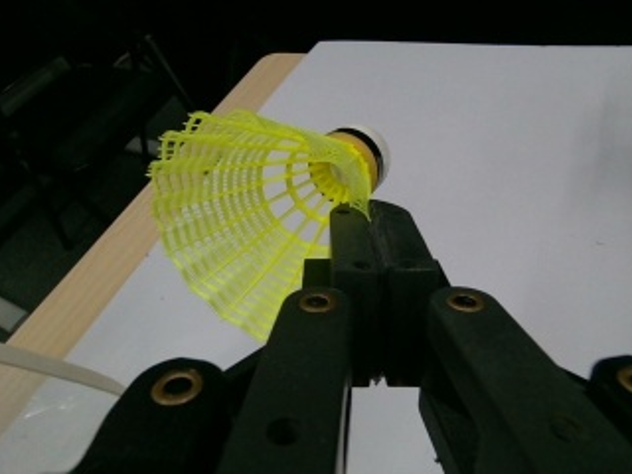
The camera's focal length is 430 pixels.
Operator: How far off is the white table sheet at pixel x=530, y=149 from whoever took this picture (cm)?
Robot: 39.3
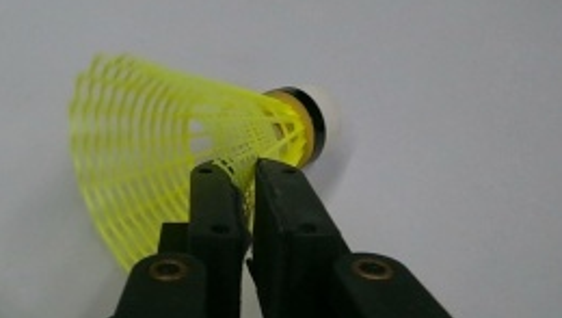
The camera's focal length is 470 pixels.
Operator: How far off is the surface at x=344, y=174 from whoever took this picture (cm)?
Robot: 16.4
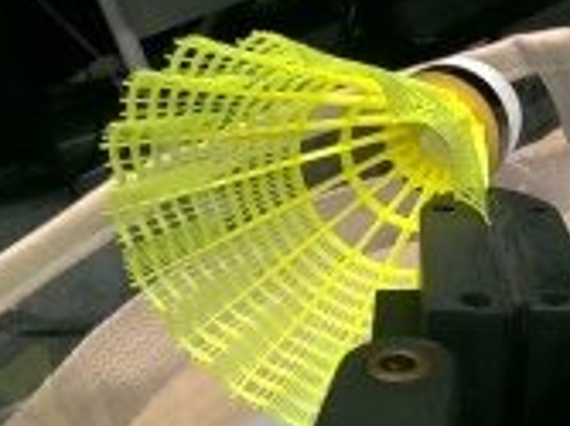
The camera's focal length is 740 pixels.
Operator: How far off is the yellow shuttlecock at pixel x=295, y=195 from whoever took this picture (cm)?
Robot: 16.8
